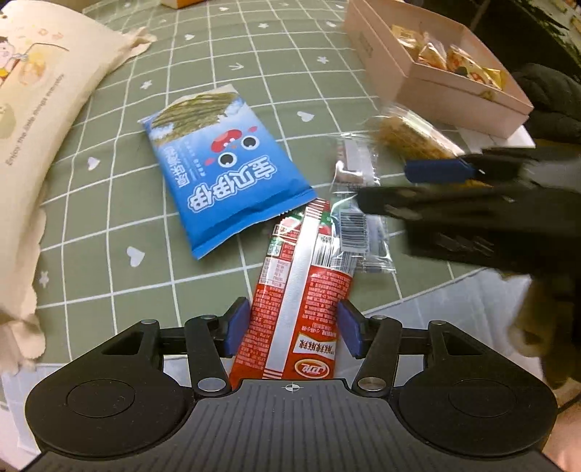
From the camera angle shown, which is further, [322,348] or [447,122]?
[447,122]

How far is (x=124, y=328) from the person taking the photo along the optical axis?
0.153m

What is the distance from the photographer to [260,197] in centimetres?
17.7

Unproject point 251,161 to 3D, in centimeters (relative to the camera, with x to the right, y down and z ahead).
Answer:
(-2.8, -5.5, 18.5)

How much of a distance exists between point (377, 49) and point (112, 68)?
1.037 ft

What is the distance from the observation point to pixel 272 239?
175 mm

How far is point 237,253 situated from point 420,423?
0.497 ft

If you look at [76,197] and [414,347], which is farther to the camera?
[76,197]

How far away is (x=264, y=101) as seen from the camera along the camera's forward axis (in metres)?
0.228

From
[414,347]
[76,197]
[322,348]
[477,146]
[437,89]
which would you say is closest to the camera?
[414,347]

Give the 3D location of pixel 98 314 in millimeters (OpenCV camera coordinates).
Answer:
(-137, 54, 153)

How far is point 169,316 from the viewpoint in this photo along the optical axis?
160mm

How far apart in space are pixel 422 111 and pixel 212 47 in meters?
0.251

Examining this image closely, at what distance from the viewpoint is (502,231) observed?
0.079 metres

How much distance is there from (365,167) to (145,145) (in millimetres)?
185

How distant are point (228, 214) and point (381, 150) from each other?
0.141 meters

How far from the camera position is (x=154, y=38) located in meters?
0.267

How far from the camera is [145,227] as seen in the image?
0.177 m

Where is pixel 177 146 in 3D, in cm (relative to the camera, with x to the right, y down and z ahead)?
(-8.5, -6.9, 18.1)

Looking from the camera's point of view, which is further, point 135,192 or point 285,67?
point 285,67

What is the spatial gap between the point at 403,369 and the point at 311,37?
372 millimetres

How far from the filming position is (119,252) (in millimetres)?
169

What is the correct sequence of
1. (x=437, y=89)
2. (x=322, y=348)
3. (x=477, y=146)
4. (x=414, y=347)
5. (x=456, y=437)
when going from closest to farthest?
(x=456, y=437) < (x=414, y=347) < (x=322, y=348) < (x=437, y=89) < (x=477, y=146)
